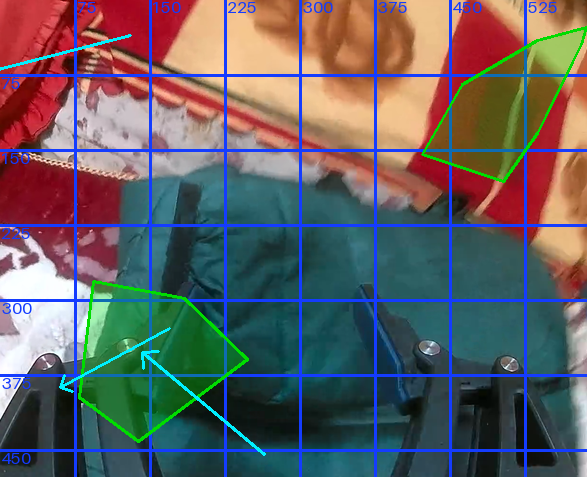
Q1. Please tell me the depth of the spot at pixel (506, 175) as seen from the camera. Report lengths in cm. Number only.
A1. 31.5

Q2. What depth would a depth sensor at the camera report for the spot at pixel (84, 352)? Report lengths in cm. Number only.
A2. 15.3

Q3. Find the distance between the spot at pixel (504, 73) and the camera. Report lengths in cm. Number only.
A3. 26.7

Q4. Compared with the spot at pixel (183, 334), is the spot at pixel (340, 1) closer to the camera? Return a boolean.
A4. False

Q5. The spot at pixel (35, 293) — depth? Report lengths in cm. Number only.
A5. 16.6

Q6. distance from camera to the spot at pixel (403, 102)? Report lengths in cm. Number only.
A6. 27.0

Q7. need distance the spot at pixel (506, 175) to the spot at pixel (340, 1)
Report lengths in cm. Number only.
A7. 29.9

